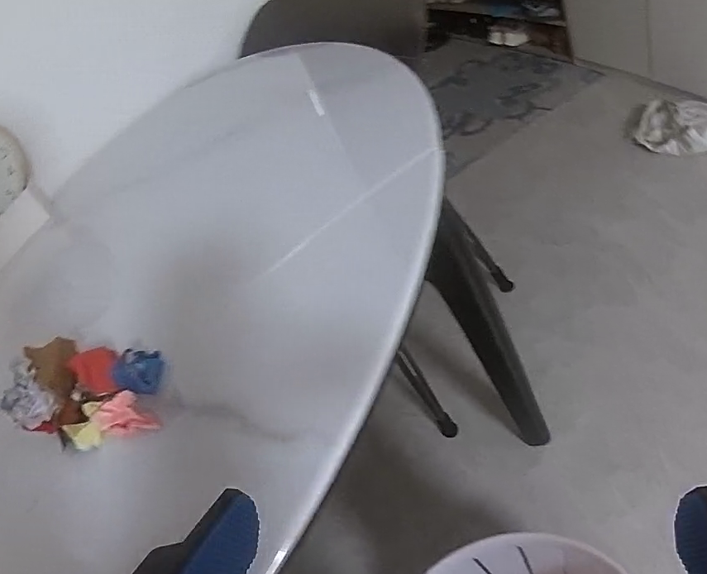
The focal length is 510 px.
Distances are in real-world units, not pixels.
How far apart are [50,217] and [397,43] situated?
0.732 metres

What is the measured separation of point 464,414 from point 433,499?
0.204 metres

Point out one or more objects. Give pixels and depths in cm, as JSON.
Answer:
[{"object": "crumpled cloth", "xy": [686, 126], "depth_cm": 129.5}, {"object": "grey chair", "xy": [343, 14], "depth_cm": 86.6}]

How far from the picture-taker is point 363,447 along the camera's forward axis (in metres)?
1.142

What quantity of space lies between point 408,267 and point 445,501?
76.5 cm

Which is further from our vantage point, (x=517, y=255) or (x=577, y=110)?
(x=577, y=110)

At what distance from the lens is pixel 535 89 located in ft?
6.134

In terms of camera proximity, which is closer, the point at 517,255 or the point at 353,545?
the point at 353,545

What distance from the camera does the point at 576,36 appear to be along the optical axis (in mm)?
1781

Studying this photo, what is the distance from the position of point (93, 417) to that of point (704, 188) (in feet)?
4.994

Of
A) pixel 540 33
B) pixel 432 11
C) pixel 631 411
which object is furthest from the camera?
pixel 432 11

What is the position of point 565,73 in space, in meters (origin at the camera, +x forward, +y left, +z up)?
(1.879, -0.830, 0.925)

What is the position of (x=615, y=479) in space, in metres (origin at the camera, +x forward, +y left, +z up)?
(0.840, -0.498, -0.369)

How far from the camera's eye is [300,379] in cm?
34.5

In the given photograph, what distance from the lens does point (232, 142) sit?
26.52 inches

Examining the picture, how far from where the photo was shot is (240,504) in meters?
0.103

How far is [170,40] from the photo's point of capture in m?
0.972

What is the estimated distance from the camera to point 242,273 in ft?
1.494
